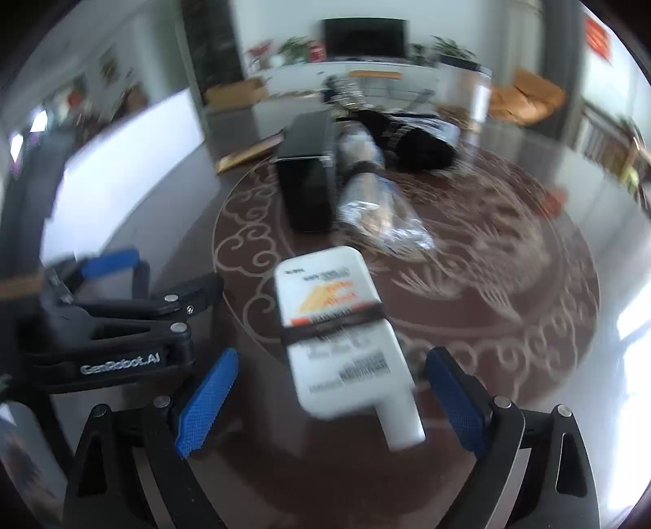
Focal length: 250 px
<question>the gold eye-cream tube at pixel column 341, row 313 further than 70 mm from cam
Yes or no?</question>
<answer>No gold eye-cream tube visible</answer>
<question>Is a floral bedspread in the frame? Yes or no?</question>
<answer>No</answer>
